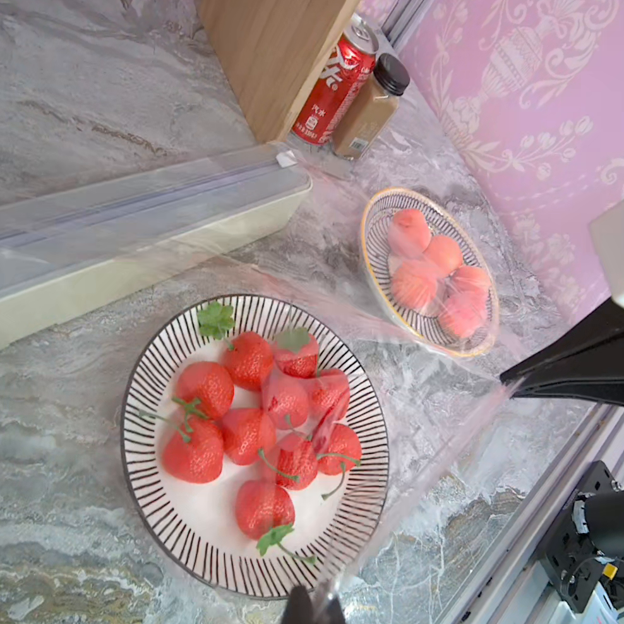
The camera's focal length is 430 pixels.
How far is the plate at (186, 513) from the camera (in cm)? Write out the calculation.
Actual size ≈ 19.7 cm
Opposite edges: (168, 322), (339, 567)
Size in pixels = √((339 − 168)² + (567 − 322)²) = 299 px
Depth = focal length × actual size / size in pixels = 430 × 19.7 / 299 = 28.3 cm
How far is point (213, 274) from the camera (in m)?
0.373
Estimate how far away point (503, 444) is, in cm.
48.5
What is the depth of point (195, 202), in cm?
31.4
